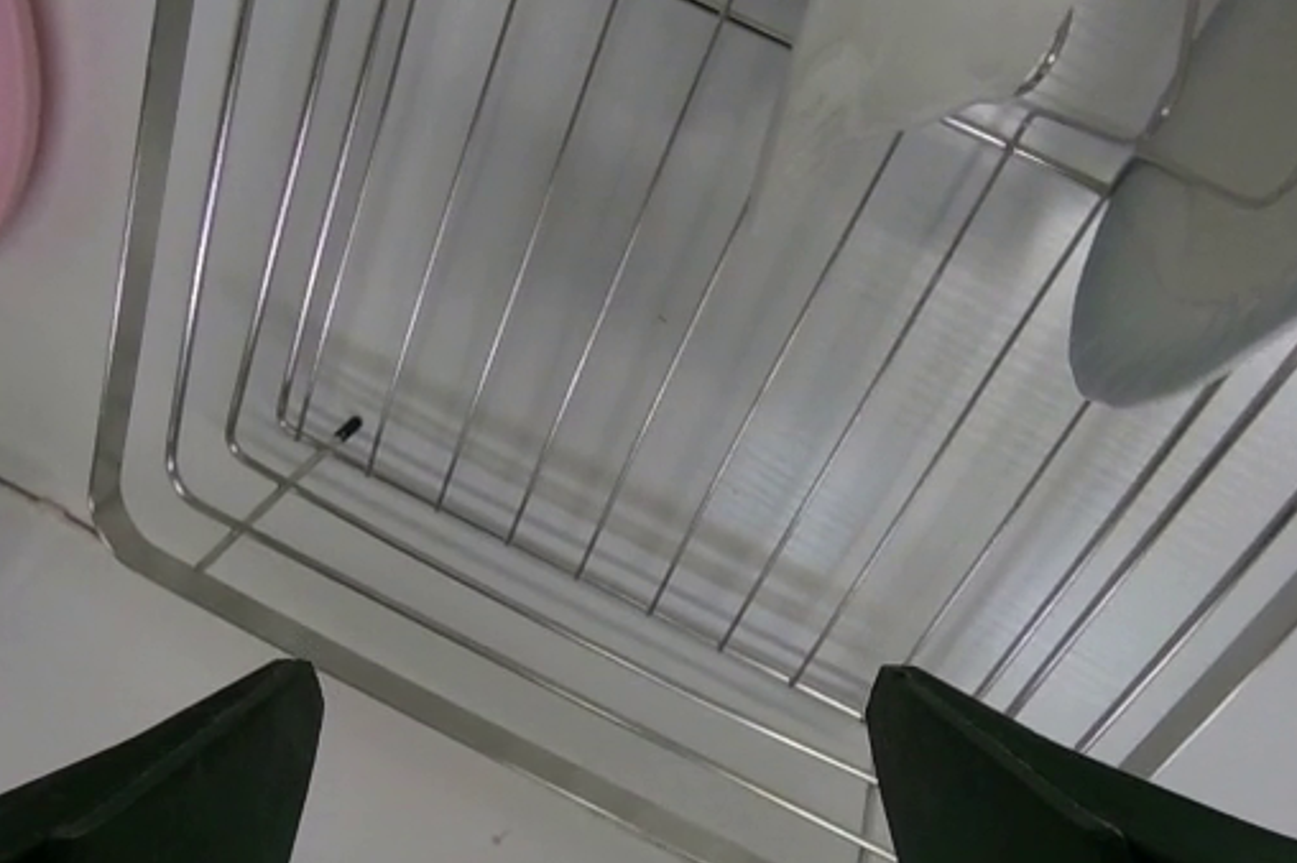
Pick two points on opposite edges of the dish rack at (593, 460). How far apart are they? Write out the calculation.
Real span ≈ 31.1 cm
Edges: (152, 38), (1259, 663)
Apparent span = √((1259 - 152)² + (663 - 38)²) = 1271 px
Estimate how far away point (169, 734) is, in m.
0.11
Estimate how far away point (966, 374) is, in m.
0.33
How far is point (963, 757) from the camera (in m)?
0.11
